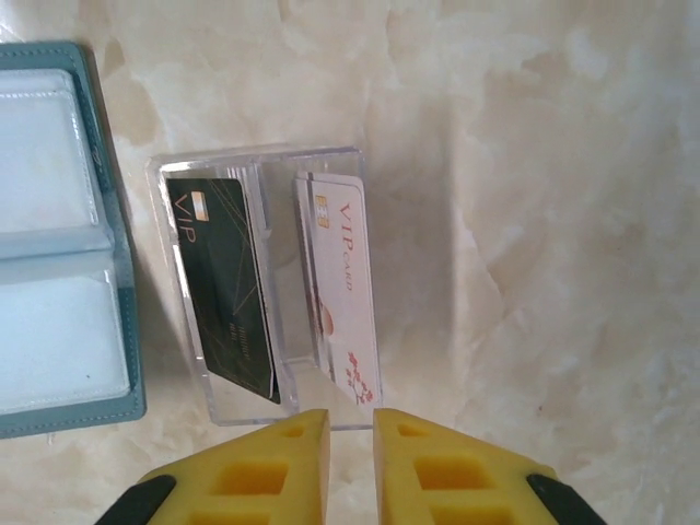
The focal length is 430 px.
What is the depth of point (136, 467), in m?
0.224
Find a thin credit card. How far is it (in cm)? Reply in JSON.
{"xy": [210, 212], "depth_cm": 15.8}
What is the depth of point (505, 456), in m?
0.069
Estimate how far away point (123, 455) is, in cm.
22.0
